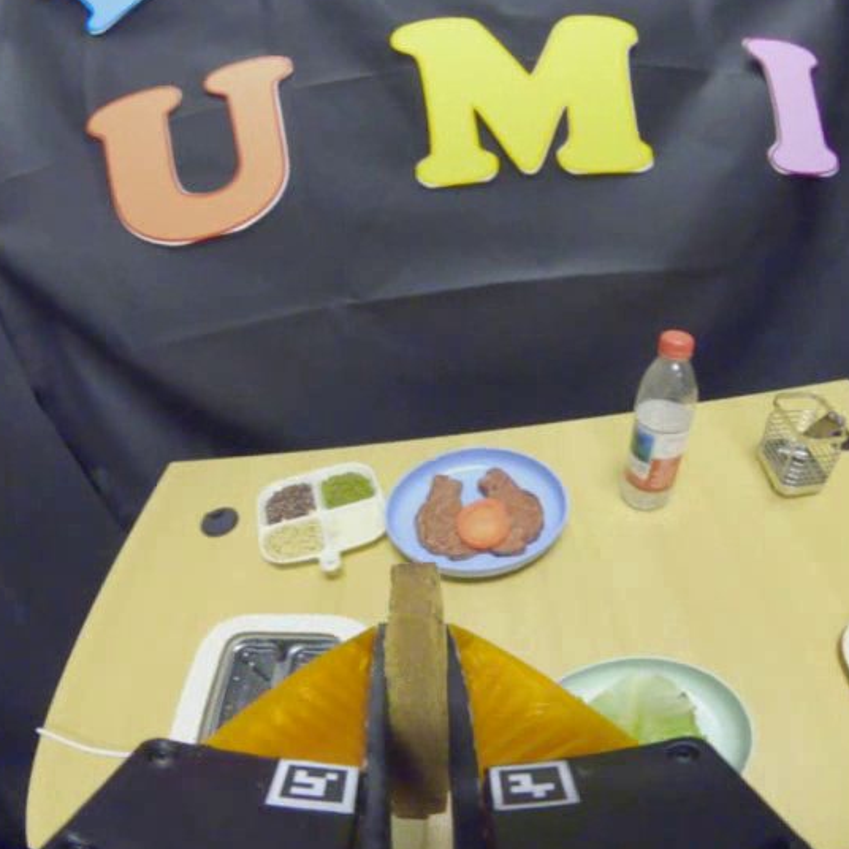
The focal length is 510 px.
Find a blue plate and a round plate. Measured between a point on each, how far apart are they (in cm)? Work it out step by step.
Blue plate: pixel (463, 463), depth ≈ 64.0 cm
Round plate: pixel (716, 704), depth ≈ 29.5 cm
Difference in the image plane ≈ 27.7 cm
Depth difference = 64.0 - 29.5 = 34.5 cm
Straight-line distance = √(difference in the image plane² + depth difference²) = √(27.7² + 34.5²) = 44.2 cm
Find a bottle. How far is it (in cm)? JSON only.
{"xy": [667, 395], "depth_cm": 46.2}
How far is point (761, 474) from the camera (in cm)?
56.7
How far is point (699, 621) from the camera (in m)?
0.398
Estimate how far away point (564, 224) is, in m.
0.697
